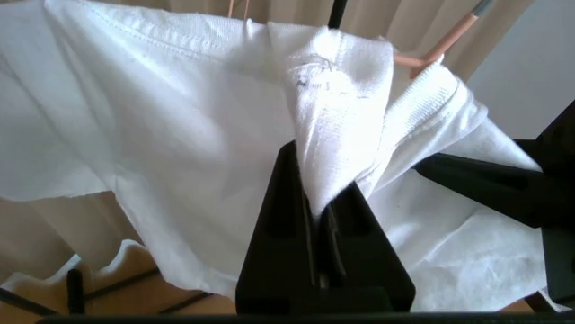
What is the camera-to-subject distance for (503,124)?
115.7 centimetres

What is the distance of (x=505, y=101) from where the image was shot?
1136 millimetres

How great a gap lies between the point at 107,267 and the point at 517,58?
5.724ft

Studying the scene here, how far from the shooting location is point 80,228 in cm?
88.4

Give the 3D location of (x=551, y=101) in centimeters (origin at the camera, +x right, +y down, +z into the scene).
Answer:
(94.0, -21.7, 100.4)

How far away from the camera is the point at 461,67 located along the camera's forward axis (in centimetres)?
112.7

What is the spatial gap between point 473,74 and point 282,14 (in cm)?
99.2

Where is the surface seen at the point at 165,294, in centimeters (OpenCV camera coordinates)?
(-44.8, 49.9, 108.9)

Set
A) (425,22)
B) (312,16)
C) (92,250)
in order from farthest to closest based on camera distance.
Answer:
(92,250) > (425,22) > (312,16)

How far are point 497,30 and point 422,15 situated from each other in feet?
1.419

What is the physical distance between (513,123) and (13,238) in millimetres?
1734

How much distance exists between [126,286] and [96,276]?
0.399ft

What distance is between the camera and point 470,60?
3.663ft

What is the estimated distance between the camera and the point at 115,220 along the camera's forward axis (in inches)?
39.63

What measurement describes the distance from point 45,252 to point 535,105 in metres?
1.767

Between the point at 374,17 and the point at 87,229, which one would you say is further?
the point at 87,229

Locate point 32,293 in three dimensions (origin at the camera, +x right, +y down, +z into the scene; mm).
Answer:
(-887, 462, 1014)

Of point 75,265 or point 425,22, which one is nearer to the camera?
point 425,22

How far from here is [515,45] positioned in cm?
105.9

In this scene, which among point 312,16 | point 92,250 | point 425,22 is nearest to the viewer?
point 312,16

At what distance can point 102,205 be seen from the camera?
920 mm

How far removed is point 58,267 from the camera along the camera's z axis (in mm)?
1029

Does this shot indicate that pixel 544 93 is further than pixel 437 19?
Yes
